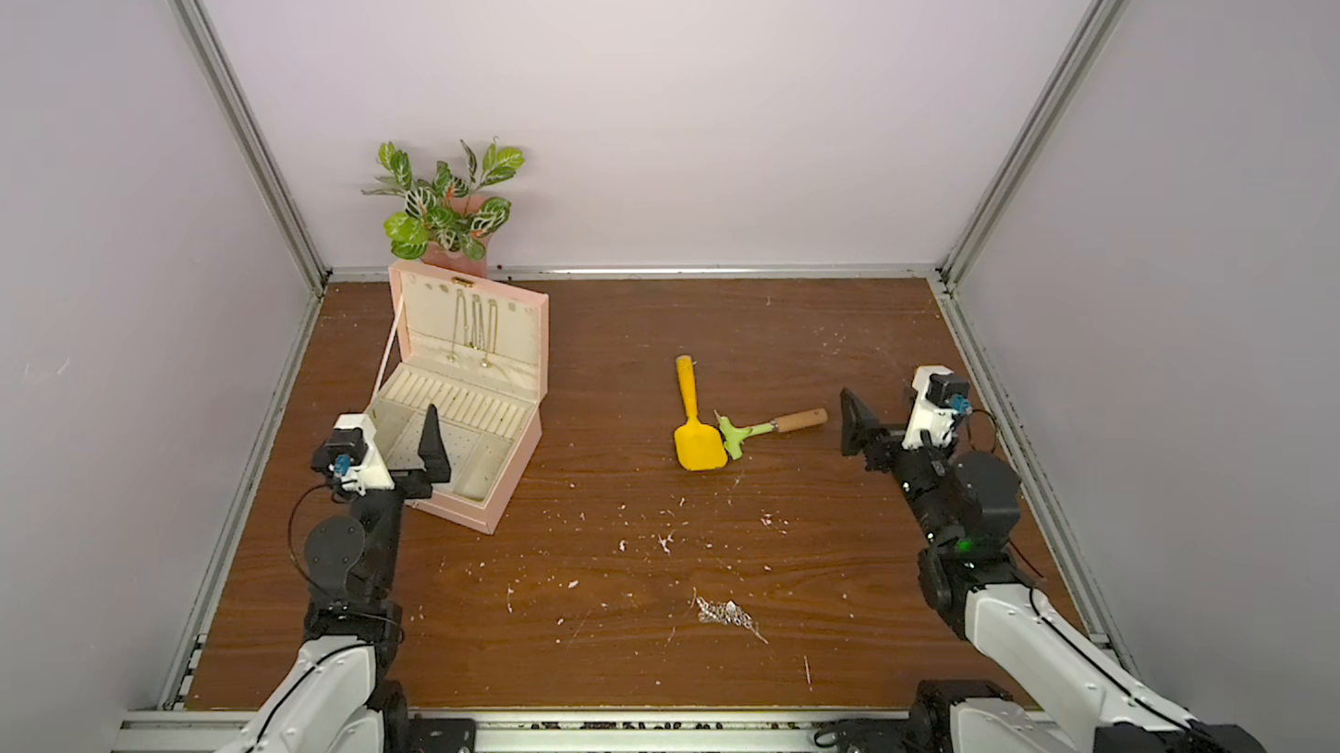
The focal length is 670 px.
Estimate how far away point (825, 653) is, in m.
0.819
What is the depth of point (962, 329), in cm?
119.2
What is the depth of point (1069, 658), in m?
0.506
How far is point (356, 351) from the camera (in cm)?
116.1
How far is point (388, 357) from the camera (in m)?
0.967
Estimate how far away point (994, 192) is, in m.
1.105
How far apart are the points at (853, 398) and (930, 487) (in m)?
0.132
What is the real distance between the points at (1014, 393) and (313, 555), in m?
1.078
